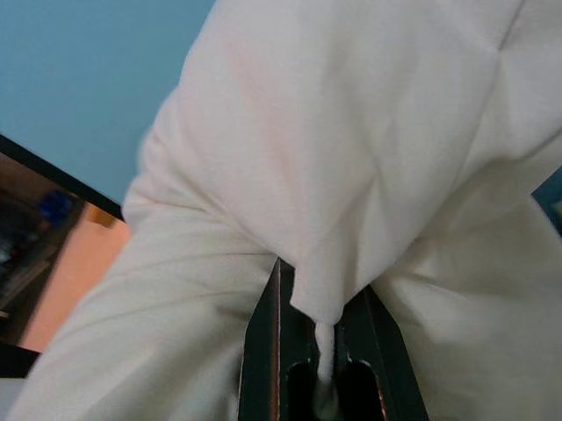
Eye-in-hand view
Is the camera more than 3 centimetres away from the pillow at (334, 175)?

yes

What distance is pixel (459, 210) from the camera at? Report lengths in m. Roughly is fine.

0.08 metres

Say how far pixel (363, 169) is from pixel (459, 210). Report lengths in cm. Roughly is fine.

3 centimetres

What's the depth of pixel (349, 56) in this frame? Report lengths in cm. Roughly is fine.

7 centimetres

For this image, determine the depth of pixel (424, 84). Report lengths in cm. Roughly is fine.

7 centimetres

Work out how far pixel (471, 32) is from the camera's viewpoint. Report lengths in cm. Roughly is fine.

7 centimetres

